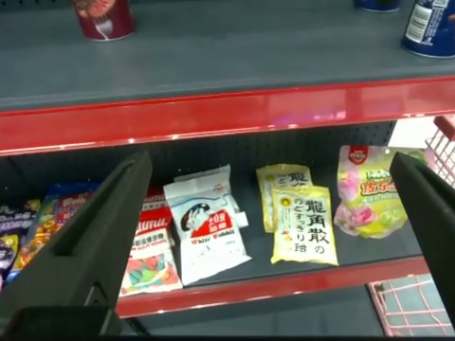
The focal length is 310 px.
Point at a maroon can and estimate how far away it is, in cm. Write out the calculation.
Pixel: (103, 14)
Edges: (79, 20), (132, 20)
Size in the image = 132 − 79 = 53 px
Physical size ≈ 6.2 cm
Depth = focal length × physical size ÷ size in the image = 310 × 6.2 ÷ 53 = 36.3 cm
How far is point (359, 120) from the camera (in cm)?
31.9
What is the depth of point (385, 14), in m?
0.441
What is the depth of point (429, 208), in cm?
10.0
